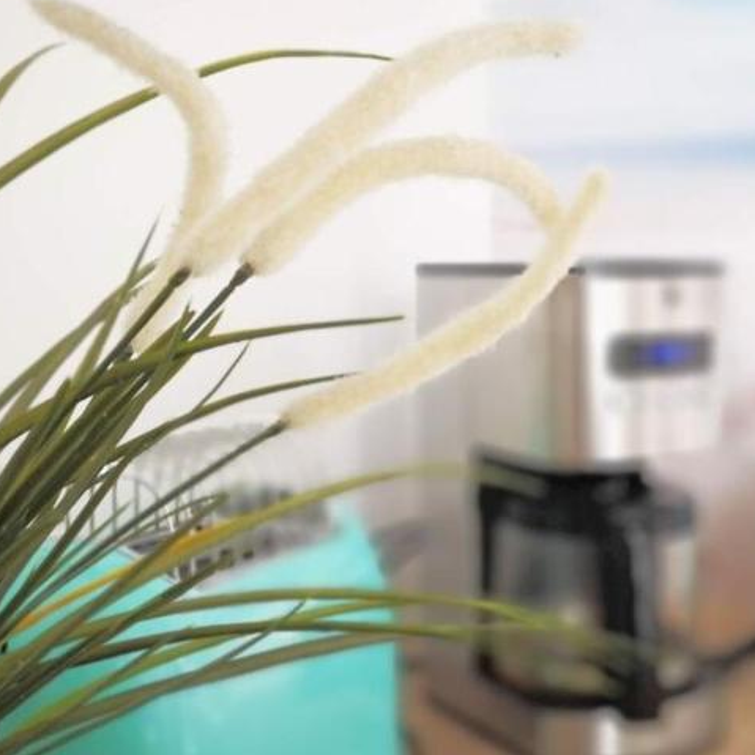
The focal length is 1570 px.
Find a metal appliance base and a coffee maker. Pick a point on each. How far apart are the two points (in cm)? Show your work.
Metal appliance base: pixel (580, 724), depth ≈ 101.4 cm
Coffee maker: pixel (577, 508), depth ≈ 103.1 cm
Gap in the image plane ≈ 13.8 cm
Depth gap = 103.1 - 101.4 = 1.7 cm
Total distance = √(gap in the image plane² + depth gap²) = √(13.8² + 1.7²) = 13.9 cm
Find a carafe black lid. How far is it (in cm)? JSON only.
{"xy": [585, 498], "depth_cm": 103.8}
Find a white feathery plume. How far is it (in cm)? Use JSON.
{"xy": [361, 128], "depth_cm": 54.5}
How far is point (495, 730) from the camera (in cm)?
106.1
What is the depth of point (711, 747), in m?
1.058
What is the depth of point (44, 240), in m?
0.680
